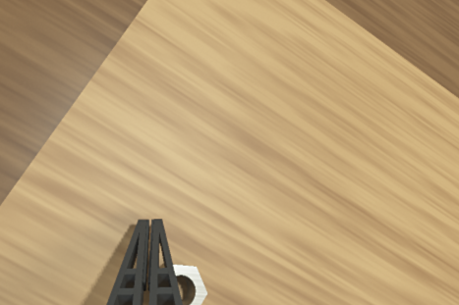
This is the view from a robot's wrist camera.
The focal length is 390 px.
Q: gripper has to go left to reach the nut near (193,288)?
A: no
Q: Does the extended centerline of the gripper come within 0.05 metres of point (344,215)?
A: no
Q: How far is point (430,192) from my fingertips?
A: about 0.161 metres
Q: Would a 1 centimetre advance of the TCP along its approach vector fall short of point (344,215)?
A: yes
